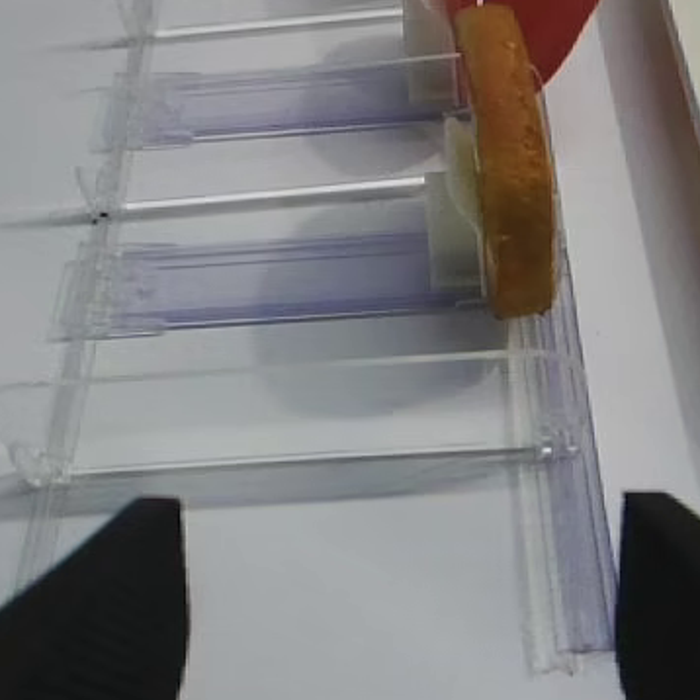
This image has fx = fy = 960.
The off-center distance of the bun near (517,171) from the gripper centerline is 3 cm to the right.
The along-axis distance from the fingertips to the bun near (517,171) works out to 16 cm.
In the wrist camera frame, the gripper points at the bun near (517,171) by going up.
